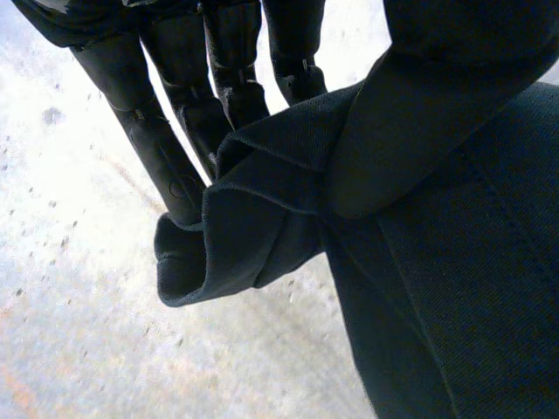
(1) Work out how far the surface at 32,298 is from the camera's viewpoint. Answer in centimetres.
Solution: 57.8 centimetres
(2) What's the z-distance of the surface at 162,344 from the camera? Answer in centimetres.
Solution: 57.2 centimetres
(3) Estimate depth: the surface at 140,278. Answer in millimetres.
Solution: 615 millimetres
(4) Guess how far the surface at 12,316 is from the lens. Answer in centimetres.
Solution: 56.2 centimetres
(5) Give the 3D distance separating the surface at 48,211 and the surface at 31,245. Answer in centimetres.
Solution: 7.0 centimetres
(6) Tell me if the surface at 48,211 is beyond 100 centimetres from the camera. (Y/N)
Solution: N
